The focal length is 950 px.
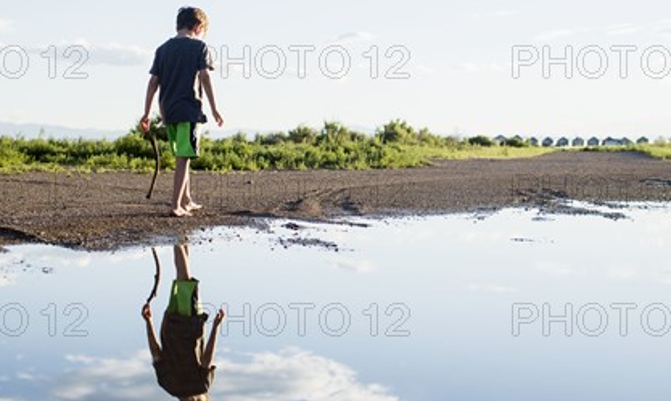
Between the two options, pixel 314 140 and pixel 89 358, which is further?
pixel 314 140

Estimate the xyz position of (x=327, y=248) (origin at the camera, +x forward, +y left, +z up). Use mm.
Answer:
(8017, 68, -409)

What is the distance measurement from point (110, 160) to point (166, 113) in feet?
36.4

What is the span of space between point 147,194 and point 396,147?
72.5 feet

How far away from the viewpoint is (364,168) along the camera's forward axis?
2485 centimetres

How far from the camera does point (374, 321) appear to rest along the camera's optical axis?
517 cm

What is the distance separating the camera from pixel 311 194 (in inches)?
551

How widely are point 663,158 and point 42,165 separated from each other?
28.4 meters

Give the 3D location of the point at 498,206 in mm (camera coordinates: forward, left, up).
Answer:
(12941, -2229, -88)

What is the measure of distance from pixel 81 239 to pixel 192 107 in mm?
2262

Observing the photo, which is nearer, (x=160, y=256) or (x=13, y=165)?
(x=160, y=256)

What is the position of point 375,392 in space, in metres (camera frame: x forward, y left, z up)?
(3.76, -0.16, -0.76)

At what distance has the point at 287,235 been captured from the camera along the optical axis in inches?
348

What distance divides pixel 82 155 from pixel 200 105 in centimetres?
1345

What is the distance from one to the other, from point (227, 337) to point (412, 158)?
79.0ft

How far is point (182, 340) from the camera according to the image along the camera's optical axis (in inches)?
178

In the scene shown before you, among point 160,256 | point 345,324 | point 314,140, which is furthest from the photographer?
point 314,140

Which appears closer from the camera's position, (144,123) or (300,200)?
(144,123)

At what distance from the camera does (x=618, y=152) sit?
5324 centimetres

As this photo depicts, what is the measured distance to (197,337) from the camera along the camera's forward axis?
4.59 m

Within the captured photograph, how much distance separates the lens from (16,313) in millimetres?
5159

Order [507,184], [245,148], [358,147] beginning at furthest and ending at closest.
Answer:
[358,147], [245,148], [507,184]

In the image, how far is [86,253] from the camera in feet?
24.1
